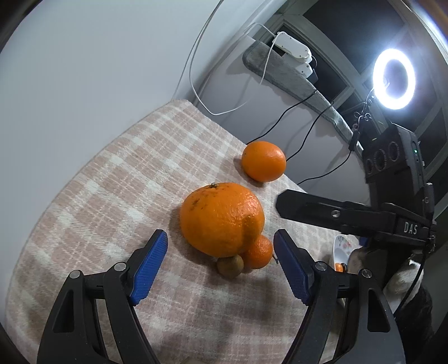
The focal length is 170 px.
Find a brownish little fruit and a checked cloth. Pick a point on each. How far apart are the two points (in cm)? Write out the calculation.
Brownish little fruit: at (230, 266), depth ≈ 13.9 cm
Checked cloth: at (112, 179), depth ≈ 13.7 cm
Gap in the image plane ≈ 13.3 cm
Depth gap = 13.9 - 13.7 = 0.2 cm
Straight-line distance = √(gap in the image plane² + depth gap²) = √(13.3² + 0.2²) = 13.3 cm
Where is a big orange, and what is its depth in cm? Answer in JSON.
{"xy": [221, 218], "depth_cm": 12.0}
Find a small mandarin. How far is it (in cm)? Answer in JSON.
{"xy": [259, 252], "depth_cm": 15.2}
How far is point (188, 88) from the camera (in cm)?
34.0
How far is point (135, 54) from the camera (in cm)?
9.5
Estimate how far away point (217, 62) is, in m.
0.364
